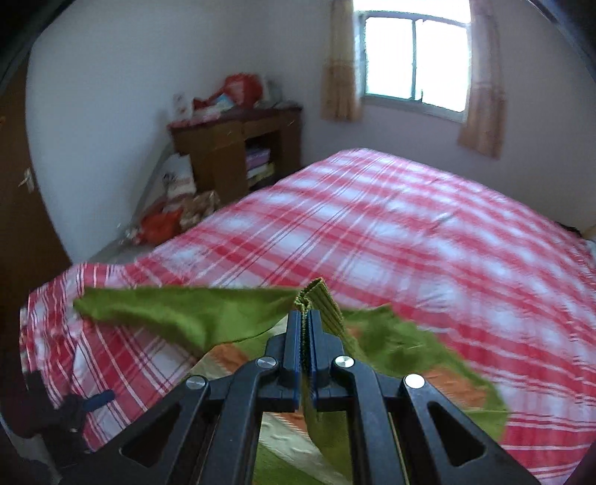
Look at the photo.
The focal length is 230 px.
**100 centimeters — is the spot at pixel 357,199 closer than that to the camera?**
Yes

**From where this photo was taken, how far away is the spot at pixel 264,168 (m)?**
1.966

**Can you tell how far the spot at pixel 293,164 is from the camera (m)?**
2.230

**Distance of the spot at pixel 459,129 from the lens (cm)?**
132.7

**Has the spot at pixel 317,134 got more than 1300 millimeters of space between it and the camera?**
Yes

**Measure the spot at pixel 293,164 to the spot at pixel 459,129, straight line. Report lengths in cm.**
165.1

